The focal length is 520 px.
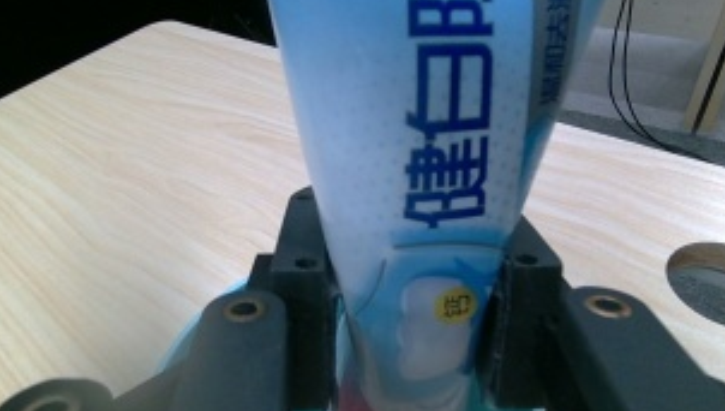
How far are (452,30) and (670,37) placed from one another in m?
1.42

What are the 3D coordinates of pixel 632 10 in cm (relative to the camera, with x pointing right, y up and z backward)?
(62.9, 45.5, -122.1)

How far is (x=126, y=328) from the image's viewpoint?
0.26 meters

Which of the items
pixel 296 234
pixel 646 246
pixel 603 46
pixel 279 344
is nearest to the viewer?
pixel 279 344

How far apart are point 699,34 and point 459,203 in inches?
55.42

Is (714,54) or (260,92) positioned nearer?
(260,92)

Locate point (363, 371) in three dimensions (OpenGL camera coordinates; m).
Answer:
(0.000, -0.026, -0.082)

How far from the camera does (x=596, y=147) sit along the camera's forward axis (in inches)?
12.69

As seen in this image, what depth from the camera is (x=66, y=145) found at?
0.39 meters

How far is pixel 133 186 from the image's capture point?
0.34 metres

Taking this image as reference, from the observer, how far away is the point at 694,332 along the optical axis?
0.741 ft

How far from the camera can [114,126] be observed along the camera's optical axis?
15.98 inches

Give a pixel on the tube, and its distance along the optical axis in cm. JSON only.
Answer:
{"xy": [416, 85], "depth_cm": 5.6}

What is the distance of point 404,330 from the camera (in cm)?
7.5

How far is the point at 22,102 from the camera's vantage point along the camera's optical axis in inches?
17.90

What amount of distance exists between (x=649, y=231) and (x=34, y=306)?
326 millimetres

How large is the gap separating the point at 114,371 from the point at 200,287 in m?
0.06

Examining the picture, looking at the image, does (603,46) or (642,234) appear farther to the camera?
(603,46)
